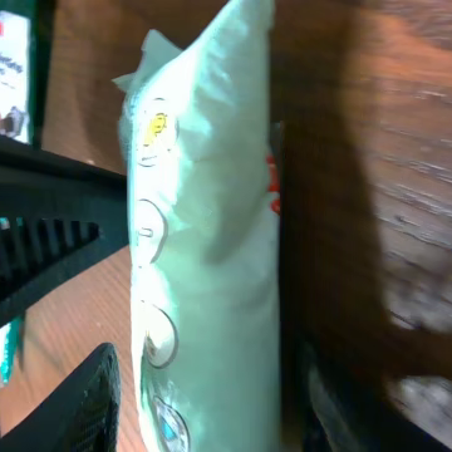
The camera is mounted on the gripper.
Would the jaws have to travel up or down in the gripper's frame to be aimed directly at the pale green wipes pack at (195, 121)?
up
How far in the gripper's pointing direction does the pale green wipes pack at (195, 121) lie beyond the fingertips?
5mm
